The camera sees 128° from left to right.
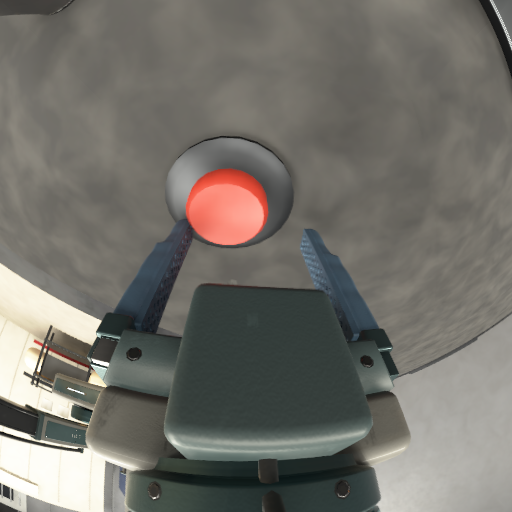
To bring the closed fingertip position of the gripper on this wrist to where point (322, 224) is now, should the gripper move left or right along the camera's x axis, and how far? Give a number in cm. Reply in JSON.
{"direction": "right", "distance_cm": 6.0}

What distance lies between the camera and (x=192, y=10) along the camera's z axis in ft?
0.22

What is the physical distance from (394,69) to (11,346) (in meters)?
6.10

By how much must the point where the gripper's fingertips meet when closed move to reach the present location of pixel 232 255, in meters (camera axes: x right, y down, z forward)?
(-0.015, 0.016, 0.035)

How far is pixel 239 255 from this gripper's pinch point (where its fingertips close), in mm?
39

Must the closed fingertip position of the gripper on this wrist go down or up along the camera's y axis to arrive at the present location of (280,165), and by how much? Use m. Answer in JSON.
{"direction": "up", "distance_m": 0.041}

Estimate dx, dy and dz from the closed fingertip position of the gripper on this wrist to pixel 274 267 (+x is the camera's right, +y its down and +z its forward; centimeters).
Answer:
(2.3, 2.7, 4.7)

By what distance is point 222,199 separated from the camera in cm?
13.4

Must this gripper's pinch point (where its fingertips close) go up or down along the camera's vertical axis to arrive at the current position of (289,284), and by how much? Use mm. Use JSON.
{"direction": "down", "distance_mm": 46}

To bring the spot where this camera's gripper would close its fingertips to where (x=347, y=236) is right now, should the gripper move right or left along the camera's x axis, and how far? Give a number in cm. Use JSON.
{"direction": "right", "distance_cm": 8.5}

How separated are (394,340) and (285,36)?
49.7 centimetres

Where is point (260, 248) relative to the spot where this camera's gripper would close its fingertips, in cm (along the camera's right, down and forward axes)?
(1.0, 1.0, 2.9)

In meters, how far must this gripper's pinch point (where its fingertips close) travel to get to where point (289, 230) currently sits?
0.04

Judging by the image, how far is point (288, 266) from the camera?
21.4cm

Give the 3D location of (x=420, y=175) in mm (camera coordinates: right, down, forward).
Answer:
(130, -64, 142)

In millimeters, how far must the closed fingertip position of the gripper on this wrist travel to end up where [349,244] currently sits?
94

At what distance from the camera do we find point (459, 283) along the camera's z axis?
255 mm

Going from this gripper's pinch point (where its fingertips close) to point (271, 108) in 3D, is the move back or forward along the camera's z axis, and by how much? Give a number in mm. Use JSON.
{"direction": "back", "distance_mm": 53}

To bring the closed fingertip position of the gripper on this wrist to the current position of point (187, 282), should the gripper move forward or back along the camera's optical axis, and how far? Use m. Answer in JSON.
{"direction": "forward", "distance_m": 0.062}

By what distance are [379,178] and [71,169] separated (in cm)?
23.7
